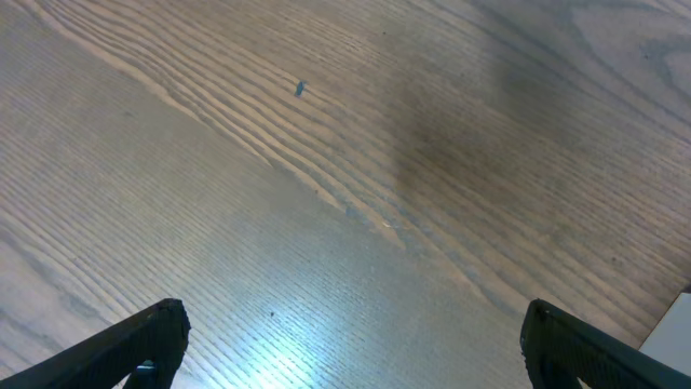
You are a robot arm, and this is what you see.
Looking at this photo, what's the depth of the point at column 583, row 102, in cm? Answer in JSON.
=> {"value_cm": 29}
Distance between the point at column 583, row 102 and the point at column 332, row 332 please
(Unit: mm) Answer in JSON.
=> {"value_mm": 284}
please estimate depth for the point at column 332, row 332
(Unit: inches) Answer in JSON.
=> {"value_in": 11}
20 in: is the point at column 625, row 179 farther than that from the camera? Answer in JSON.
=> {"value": false}
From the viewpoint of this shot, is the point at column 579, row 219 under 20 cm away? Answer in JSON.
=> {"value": false}
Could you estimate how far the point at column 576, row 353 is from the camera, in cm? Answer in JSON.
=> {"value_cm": 7}
